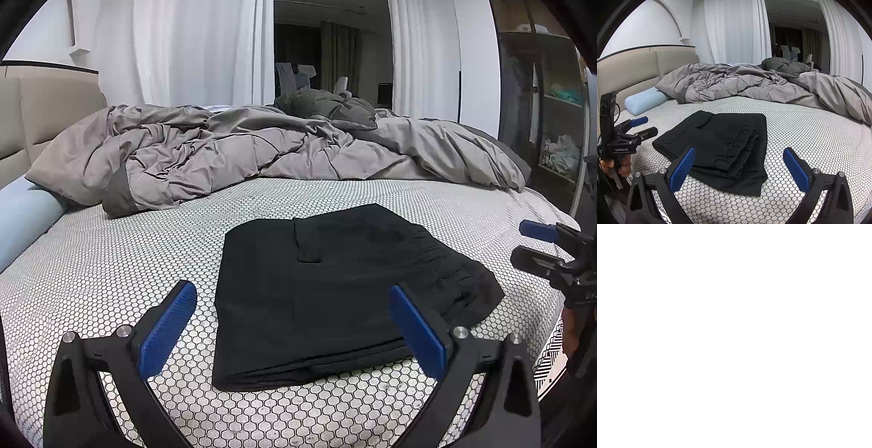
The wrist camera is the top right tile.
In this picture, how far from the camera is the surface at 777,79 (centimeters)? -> The camera is 69.7 centimeters from the surface at 777,79.
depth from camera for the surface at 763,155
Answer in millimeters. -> 220 millimeters.
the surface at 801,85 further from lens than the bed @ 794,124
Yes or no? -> yes
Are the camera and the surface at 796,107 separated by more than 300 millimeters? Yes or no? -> yes
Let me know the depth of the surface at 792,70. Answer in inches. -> Its depth is about 25.9 inches.
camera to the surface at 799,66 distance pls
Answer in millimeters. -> 649 millimeters.
